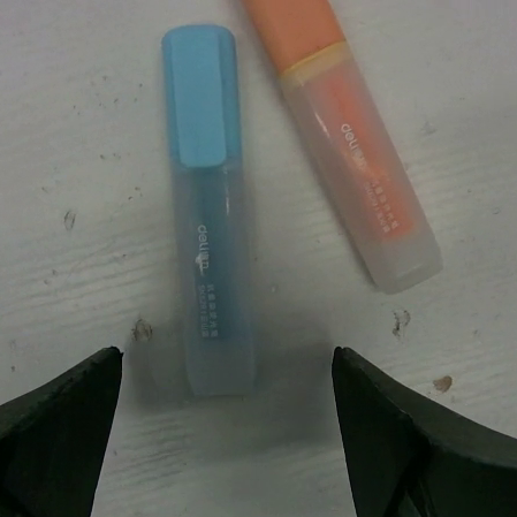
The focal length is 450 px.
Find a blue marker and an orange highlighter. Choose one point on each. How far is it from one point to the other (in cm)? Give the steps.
Blue marker: at (200, 75), depth ≈ 13.3 cm
Orange highlighter: at (324, 85), depth ≈ 13.4 cm
Difference across the image ≈ 3.7 cm
Depth difference = 13.4 − 13.3 = 0.1 cm
Distance = √(difference across the image² + depth difference²) = √(3.7² + 0.1²) = 3.7 cm
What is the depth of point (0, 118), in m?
0.150
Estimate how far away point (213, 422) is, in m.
0.159
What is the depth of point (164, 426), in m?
0.160
